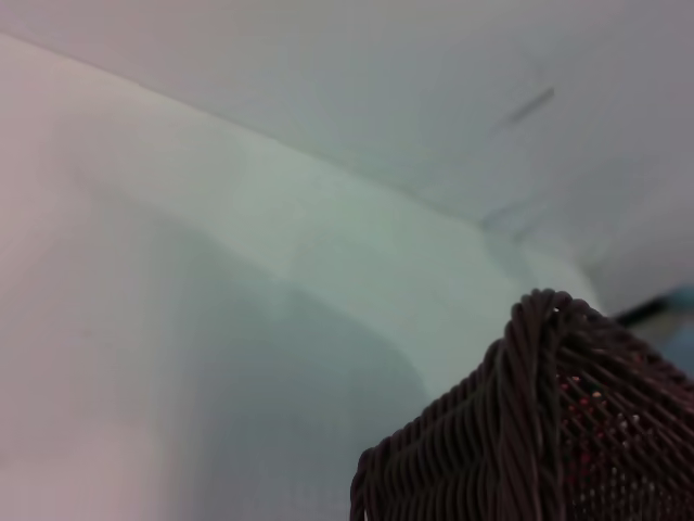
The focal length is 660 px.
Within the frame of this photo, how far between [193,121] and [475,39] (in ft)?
0.618

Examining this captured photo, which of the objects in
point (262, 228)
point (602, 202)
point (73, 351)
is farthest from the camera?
point (602, 202)

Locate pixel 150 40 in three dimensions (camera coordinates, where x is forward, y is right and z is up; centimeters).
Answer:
(35.8, -10.2, 12.0)

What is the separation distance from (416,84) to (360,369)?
0.197m

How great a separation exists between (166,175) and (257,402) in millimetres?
139

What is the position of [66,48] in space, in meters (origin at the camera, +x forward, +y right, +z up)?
(0.351, -0.144, 0.113)

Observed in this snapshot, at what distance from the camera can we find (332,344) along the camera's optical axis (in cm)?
41.0

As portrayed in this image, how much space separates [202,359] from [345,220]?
0.198 meters

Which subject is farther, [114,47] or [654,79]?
[654,79]

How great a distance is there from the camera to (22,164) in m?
0.314

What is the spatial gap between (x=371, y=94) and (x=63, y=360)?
26.8 cm

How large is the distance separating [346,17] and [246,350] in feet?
0.647

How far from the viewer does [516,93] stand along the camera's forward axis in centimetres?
49.7

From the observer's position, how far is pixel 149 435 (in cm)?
28.7

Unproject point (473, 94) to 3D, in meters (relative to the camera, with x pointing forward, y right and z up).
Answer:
(0.482, 0.097, 0.122)

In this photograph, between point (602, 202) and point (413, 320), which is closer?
point (413, 320)

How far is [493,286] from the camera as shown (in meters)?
0.643

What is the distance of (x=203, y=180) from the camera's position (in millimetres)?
399

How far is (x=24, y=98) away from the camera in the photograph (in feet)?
1.090

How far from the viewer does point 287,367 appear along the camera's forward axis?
1.218 feet

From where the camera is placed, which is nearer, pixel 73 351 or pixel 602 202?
pixel 73 351

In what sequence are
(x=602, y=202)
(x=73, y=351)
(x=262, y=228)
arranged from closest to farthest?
(x=73, y=351)
(x=262, y=228)
(x=602, y=202)

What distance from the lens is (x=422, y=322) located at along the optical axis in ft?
1.655
